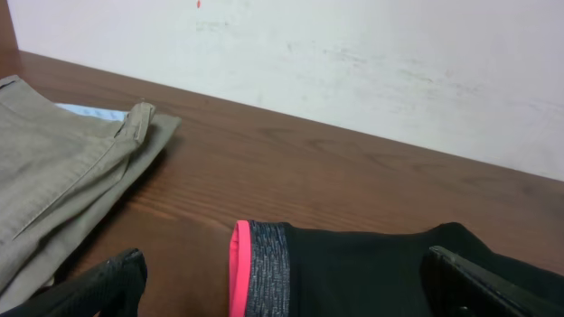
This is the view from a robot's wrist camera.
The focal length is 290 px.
Operator: Compute the depth of point (399, 82) in camera coordinates. [cm] Return JSON.
Robot: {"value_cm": 56.3}
Operator: Compute the depth of point (164, 273) in camera coordinates. [cm] Return JSON.
Robot: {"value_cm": 26.3}
Operator: Compute the depth of point (102, 98) in camera coordinates. [cm] Return JSON.
Robot: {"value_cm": 50.5}
Operator: Compute the depth of point (214, 233) in camera coordinates. [cm] Return JSON.
Robot: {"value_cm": 31.4}
Operator: Compute the depth of point (558, 289) in camera coordinates. [cm] Return JSON.
Robot: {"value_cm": 33.3}
Operator: Compute the depth of point (48, 17) in camera coordinates. [cm] Return JSON.
Robot: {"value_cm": 56.7}
Operator: Estimate depth: point (478, 41). [cm] Return JSON.
Robot: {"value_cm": 51.5}
Operator: How far would I have to move to get from point (102, 98) to point (399, 82) in a straight line in cm? Return JSON.
Robot: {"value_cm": 54.0}
